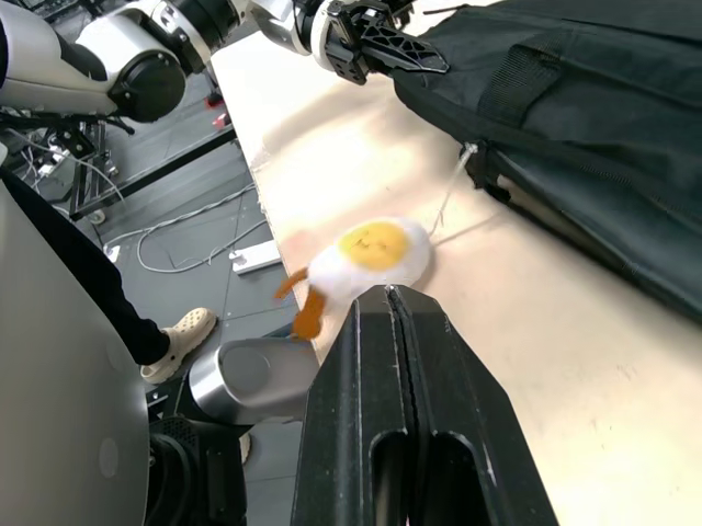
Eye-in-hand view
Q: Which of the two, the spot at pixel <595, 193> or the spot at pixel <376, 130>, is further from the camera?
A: The spot at pixel <376, 130> is the more distant one.
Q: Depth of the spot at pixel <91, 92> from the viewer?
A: Close to 32.8 cm.
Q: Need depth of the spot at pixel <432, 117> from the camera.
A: Roughly 31.2 cm.
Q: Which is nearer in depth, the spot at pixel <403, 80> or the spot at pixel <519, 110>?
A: It looks like the spot at pixel <519, 110> is nearer.
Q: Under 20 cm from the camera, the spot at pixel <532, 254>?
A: no
